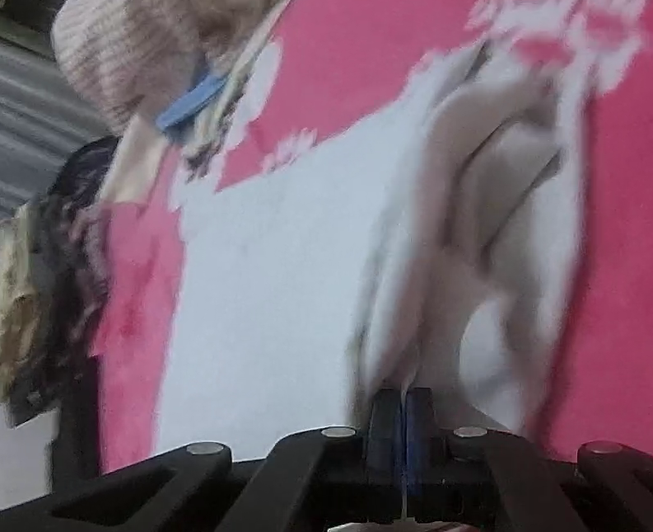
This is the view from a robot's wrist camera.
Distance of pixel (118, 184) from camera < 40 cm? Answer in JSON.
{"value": false}
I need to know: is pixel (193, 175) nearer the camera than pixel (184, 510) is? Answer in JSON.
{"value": false}
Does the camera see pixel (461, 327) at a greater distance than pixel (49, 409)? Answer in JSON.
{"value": false}
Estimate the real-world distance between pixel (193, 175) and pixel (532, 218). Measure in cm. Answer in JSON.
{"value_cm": 45.4}
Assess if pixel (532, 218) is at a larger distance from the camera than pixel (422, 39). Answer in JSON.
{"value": false}
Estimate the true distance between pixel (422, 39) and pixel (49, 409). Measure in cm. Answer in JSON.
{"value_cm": 80.3}
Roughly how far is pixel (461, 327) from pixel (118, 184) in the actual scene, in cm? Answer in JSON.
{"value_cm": 67.4}
